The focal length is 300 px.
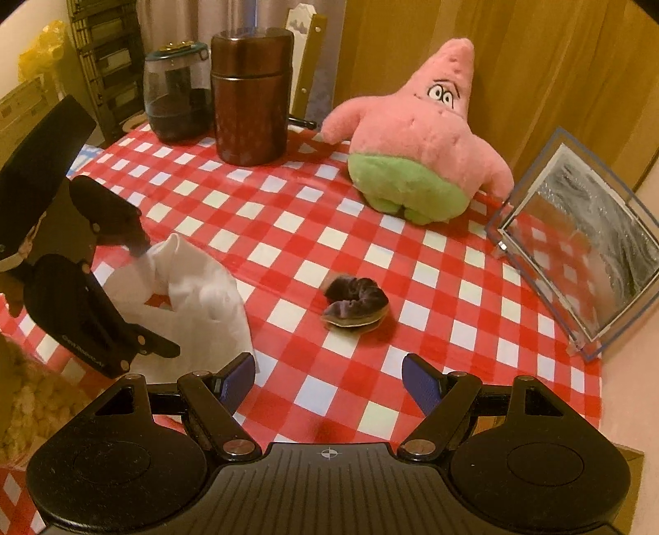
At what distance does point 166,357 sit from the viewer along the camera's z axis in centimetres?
21.1

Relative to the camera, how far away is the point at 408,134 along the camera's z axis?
284 mm

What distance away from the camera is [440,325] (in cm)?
28.7

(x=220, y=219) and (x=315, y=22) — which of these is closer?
(x=220, y=219)

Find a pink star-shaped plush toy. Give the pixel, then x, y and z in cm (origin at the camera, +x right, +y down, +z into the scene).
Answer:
(416, 152), at (8.9, -13.7, 28.8)

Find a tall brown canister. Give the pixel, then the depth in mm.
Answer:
(251, 95), 330 mm

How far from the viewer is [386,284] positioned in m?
0.309

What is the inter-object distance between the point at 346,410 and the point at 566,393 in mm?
247

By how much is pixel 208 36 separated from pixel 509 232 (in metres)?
1.731

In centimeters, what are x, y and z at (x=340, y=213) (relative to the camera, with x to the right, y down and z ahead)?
(1.2, -8.6, 36.3)

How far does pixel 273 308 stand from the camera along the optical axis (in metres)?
0.282

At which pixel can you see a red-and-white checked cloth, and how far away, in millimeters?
(288, 230), 341 millimeters

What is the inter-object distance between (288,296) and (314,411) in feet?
0.365

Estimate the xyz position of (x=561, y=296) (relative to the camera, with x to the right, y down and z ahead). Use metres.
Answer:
(0.274, 0.014, 0.290)

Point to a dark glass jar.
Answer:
[175,95]

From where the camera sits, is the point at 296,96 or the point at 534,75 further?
the point at 296,96

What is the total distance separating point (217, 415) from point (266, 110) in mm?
394

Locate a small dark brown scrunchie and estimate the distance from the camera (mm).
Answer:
[356,307], 246 mm

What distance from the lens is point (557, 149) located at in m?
0.258

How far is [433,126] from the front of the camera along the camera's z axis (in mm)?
277

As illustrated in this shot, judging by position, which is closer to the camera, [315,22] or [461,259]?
[461,259]

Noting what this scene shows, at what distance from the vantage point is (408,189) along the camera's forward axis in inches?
12.41
